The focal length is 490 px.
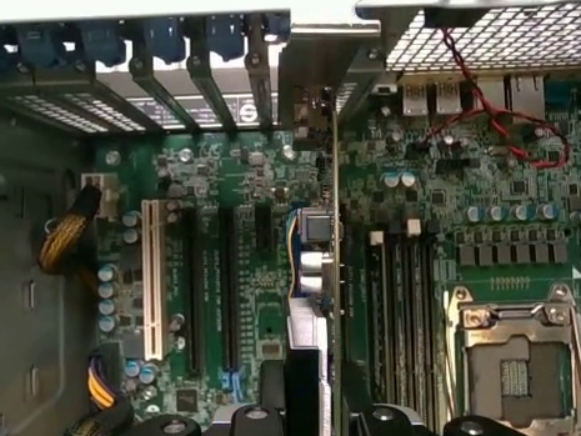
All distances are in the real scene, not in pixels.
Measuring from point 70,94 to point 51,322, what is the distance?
117mm

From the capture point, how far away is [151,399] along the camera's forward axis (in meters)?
0.275

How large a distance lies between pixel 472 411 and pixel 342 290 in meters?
0.096

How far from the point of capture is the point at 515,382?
27.8 centimetres

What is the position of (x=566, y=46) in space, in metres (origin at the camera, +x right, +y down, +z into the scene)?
(0.120, -0.074, 0.212)

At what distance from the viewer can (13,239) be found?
204 mm

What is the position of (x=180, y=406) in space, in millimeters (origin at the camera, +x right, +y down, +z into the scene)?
(-61, 104, 275)

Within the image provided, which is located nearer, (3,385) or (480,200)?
(3,385)

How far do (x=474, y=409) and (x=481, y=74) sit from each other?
179 millimetres

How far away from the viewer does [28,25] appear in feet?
0.488

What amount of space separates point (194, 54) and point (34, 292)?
0.135 meters

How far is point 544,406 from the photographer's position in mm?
278

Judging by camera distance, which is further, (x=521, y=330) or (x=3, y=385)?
(x=521, y=330)

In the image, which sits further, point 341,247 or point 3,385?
point 341,247

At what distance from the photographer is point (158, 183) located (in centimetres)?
27.6

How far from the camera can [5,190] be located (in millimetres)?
197

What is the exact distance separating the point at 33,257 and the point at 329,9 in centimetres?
17.5

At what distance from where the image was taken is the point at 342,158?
10.96 inches

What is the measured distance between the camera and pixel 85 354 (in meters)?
0.267

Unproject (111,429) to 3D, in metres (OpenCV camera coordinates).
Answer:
(-0.076, 0.090, 0.210)

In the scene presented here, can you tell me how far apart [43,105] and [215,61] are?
8.1 centimetres
